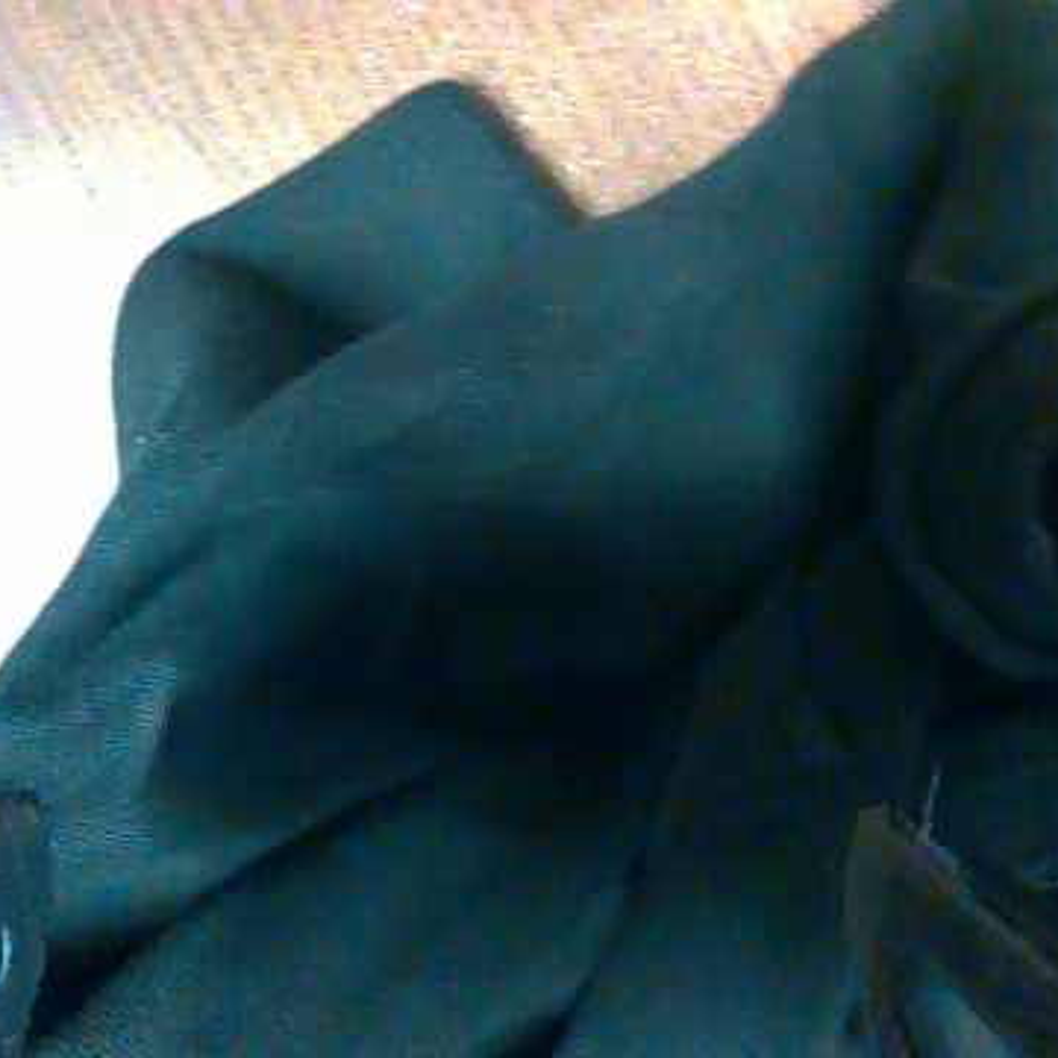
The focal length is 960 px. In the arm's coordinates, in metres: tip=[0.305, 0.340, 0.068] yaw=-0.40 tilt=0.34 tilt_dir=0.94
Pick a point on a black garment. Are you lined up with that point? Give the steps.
Black garment: pixel (489, 662)
Where the gripper would land: (424, 722)
Offset right in the picture ≈ 0.009 m
Offset up in the picture ≈ 0.008 m
Picture right, in the arm's axes = (cos(yaw), sin(yaw)) = (cos(-0.40), sin(-0.40)) = (0.921, -0.389)
Picture up, in the arm's axes = (-sin(yaw), cos(yaw)) = (0.389, 0.921)
Move = offset right · picture right + offset up · picture up = 0.009 · (0.921, -0.389) + 0.008 · (0.389, 0.921) = (0.011, 0.004) m
Target = tip + move = (0.305, 0.340) + (0.011, 0.004) = (0.316, 0.344) m
Length of the move = √(0.011² + 0.004²) = 0.012 m
Lined up (within 0.02 m)? 0.012 < 0.02, so yes
